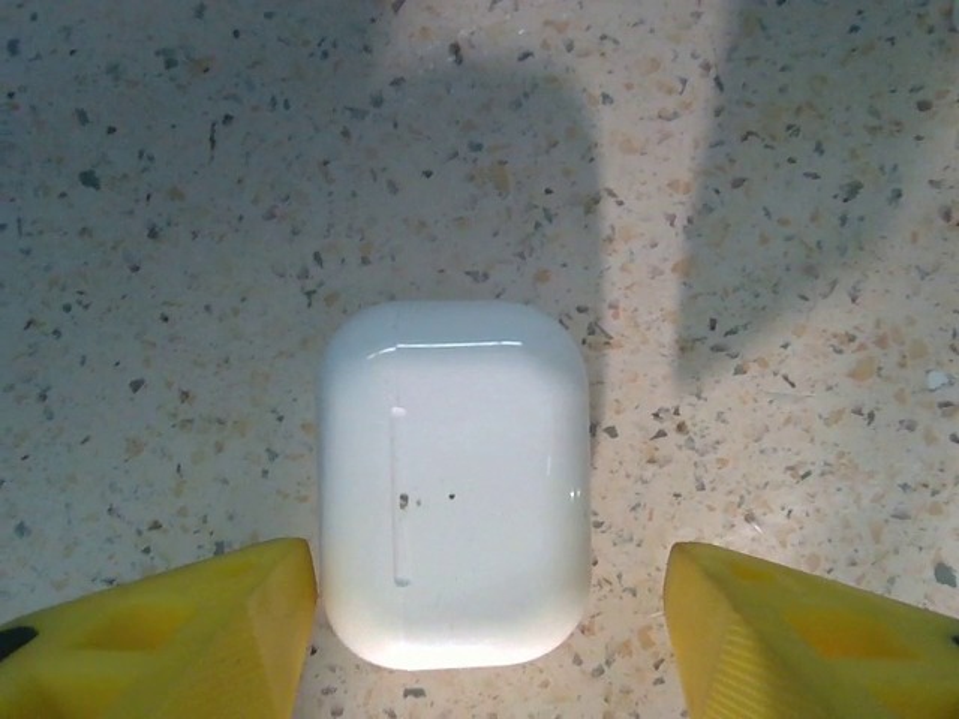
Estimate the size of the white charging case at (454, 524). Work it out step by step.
Actual size ≈ 5.7 cm
Endpoints: (454, 303), (454, 667)
Size in pixels = 667 - 303 = 364 px
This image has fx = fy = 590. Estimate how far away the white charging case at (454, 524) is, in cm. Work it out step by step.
Distance from the camera = focal length * actual size / size in pixels = 590 * 5.7 / 364 = 9.2 cm
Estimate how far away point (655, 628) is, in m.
0.11
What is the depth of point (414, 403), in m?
0.09
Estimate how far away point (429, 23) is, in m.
0.11
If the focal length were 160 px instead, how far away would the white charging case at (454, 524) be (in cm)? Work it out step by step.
Distance from the camera = focal length * actual size / size in pixels = 160 * 5.7 / 364 = 2.5 cm
